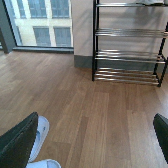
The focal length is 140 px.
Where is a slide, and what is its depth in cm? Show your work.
Pixel: (40, 134)
Opposite edges: (35, 158), (45, 117)
Apparent size = sqrt((45 - 35)^2 + (158 - 117)^2) = 42 px
True size: about 21.0 cm
Depth = focal length * true size / apparent size = 140 * 21.0 / 42 = 70.0 cm
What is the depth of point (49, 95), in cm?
95.5
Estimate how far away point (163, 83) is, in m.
1.086
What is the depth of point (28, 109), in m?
0.840
